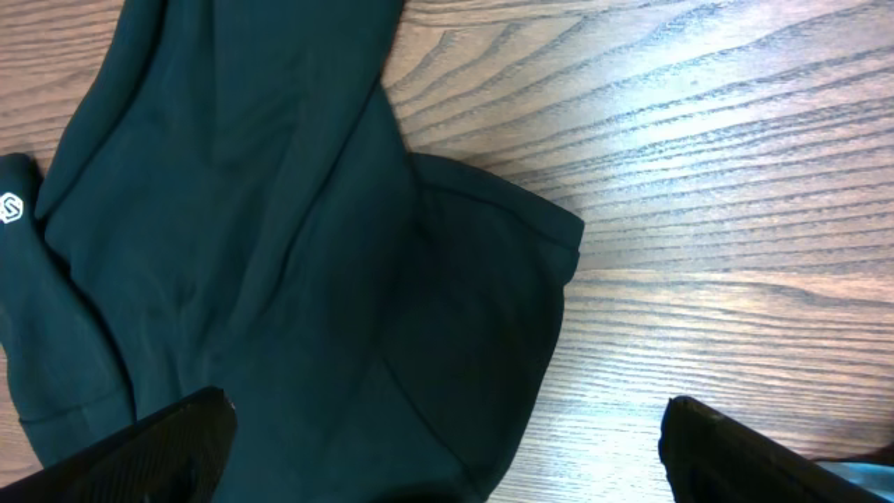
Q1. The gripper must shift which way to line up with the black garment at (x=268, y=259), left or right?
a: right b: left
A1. b: left

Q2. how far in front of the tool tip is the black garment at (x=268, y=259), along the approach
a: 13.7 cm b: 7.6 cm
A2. a: 13.7 cm

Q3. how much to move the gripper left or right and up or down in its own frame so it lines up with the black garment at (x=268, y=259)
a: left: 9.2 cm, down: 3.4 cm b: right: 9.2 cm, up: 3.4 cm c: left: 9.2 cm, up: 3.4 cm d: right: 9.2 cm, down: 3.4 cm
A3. a: left: 9.2 cm, down: 3.4 cm

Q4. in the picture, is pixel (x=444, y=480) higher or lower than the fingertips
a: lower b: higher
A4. a: lower

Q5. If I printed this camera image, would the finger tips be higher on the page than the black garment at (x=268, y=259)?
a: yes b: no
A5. b: no

